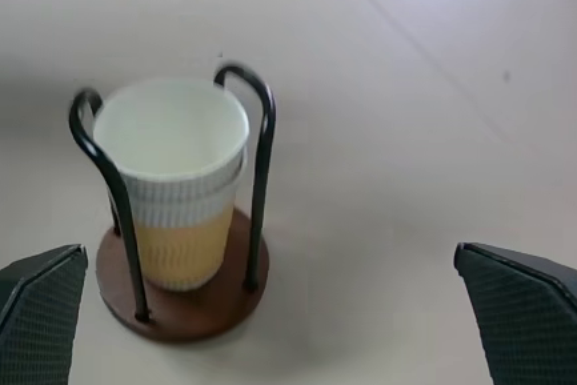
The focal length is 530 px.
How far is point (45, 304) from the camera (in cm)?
8.2
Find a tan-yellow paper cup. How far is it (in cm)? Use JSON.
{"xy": [173, 136], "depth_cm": 25.3}
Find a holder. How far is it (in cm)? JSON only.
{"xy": [164, 316], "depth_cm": 29.8}
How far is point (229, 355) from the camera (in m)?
0.29
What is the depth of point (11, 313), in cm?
7.1
